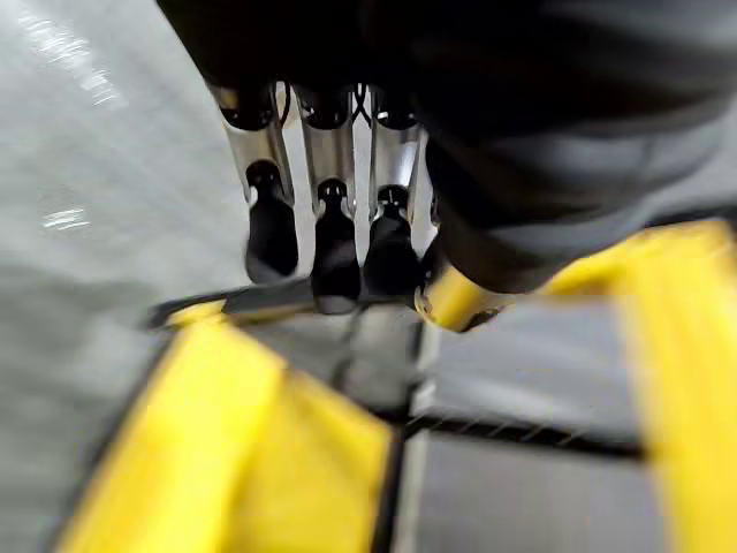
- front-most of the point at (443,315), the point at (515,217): the point at (515,217)
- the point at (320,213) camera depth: 14 cm
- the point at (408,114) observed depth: 12 cm
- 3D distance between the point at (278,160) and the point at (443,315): 8 cm
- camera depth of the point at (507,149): 5 cm
